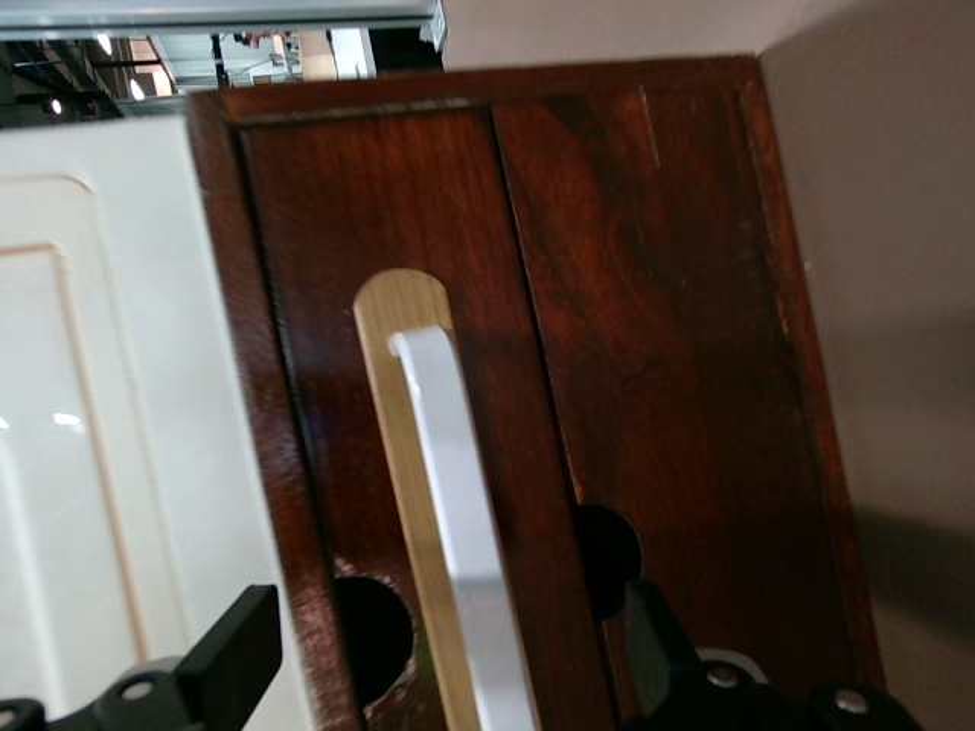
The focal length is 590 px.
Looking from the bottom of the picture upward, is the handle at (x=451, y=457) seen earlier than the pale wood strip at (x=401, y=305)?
Yes.
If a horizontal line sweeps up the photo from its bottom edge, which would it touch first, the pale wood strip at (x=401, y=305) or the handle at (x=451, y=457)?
The handle.
